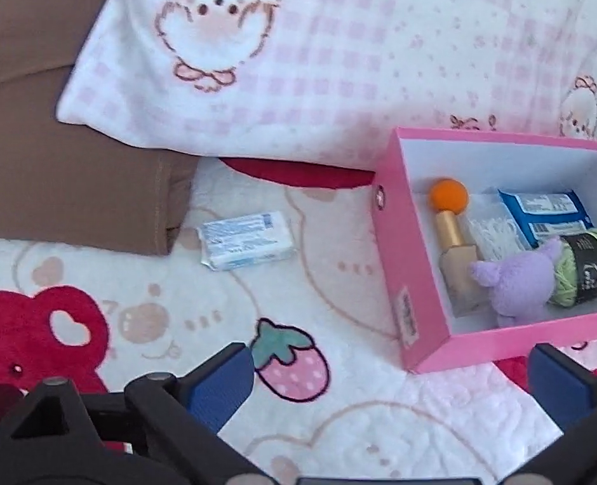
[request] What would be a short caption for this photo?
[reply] Open box of small items on patterned bedding
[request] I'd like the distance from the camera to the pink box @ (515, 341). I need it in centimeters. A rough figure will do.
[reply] 36cm
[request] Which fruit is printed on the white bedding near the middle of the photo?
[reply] A pink strawberry with a green top is printed on it.
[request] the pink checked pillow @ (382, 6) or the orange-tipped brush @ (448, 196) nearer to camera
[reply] the pink checked pillow
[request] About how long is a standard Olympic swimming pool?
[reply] A standard Olympic swimming pool is 50 metres long.
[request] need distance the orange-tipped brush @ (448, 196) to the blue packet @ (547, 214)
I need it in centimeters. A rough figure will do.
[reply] 13cm
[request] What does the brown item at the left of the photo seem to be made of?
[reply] It seems to be made of fabric.
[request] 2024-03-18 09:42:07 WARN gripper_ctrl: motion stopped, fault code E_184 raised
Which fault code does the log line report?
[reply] The log line reports fault code E_184.
